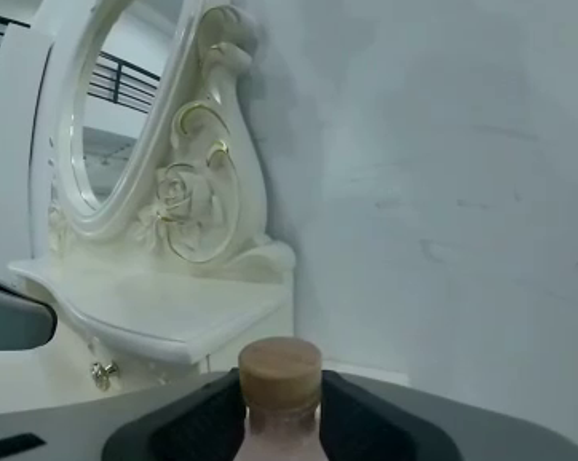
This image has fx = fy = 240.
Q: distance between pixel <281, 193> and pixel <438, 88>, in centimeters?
about 18.3 centimeters
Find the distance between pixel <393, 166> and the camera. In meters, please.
about 0.208 meters
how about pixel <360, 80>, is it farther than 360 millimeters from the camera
nope
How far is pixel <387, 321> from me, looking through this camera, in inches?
about 8.2 inches
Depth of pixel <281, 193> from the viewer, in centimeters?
about 25.1 centimeters
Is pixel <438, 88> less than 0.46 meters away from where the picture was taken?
yep
